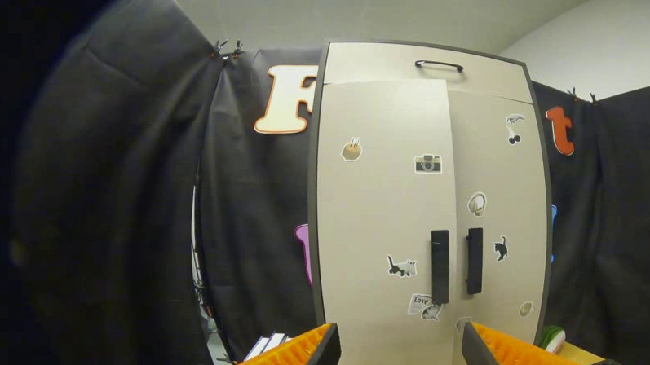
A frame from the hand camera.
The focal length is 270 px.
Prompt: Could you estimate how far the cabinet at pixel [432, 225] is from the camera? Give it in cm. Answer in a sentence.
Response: The cabinet at pixel [432, 225] sits 39.4 cm from the camera.

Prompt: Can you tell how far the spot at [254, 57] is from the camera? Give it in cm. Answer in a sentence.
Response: The spot at [254, 57] lies at roughly 89.8 cm from the camera.

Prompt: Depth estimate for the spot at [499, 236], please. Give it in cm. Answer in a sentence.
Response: From the lens, the spot at [499, 236] is about 39.6 cm away.

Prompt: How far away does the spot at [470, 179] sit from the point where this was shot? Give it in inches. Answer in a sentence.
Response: In camera coordinates, the spot at [470, 179] has a depth of 16.8 in.

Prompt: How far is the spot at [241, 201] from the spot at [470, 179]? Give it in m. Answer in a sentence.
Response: The vector from the spot at [241, 201] to the spot at [470, 179] has a length of 0.663 m.

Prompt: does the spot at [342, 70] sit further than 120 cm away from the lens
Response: no

